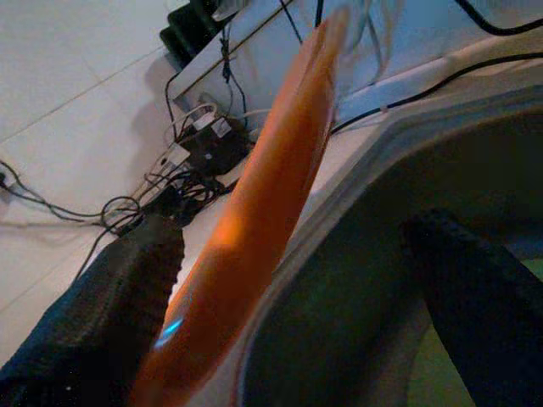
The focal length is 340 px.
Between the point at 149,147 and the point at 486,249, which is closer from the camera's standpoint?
the point at 486,249

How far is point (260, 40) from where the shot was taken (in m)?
0.558

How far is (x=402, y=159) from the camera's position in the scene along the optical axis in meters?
0.374

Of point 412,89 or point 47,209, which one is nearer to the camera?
point 412,89

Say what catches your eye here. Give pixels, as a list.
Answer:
- plate [271,195]

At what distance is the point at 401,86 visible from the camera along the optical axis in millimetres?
458

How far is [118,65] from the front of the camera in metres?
0.861

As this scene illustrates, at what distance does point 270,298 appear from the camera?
0.308m

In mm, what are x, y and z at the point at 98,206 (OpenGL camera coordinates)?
(-416, -17, -813)

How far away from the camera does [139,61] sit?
34.97 inches

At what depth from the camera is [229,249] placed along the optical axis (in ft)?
0.318

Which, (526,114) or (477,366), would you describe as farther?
(526,114)

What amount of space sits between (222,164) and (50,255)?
0.434m

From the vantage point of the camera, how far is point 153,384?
0.242ft

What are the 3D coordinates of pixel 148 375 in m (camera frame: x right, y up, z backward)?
(-0.027, -0.039, -0.074)

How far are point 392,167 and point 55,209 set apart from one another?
73.9cm

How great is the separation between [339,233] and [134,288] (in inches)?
11.85
